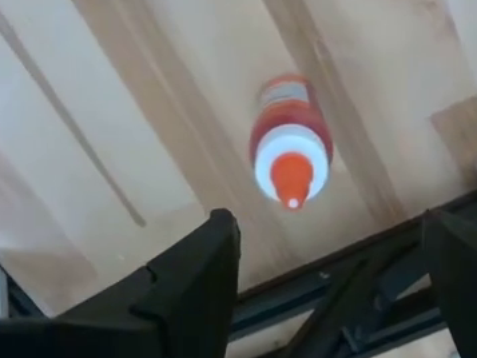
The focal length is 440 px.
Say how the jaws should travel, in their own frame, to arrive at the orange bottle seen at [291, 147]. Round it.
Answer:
left: 1 centimeter, up: 0 centimeters, forward: 5 centimeters
